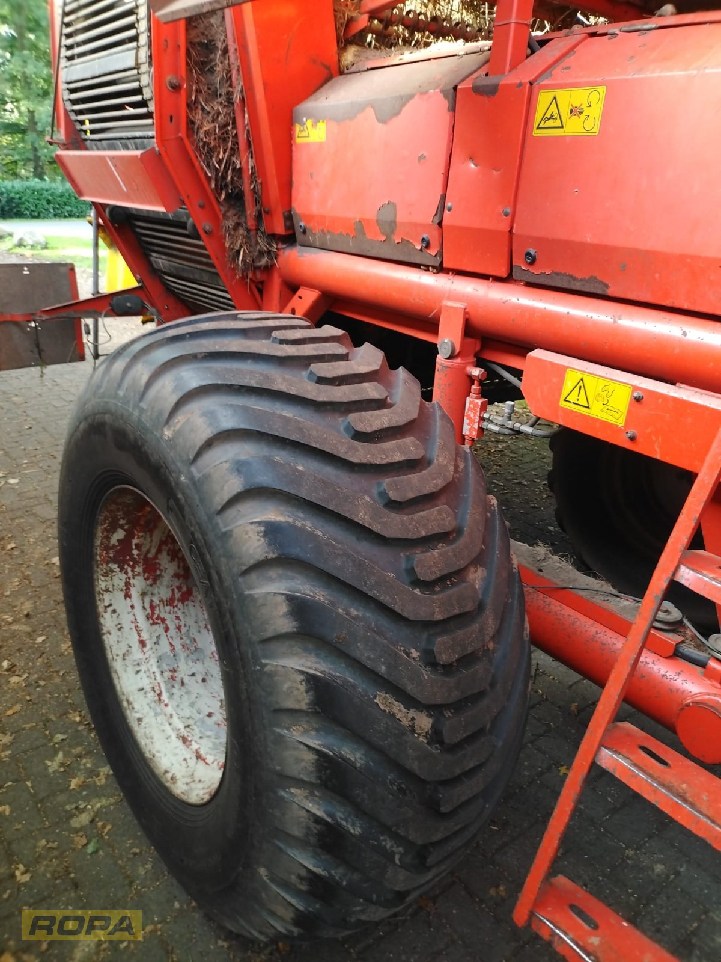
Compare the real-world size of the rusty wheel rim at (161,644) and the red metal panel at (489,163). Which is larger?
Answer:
the rusty wheel rim
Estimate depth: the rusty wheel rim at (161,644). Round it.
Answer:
around 2.3 meters
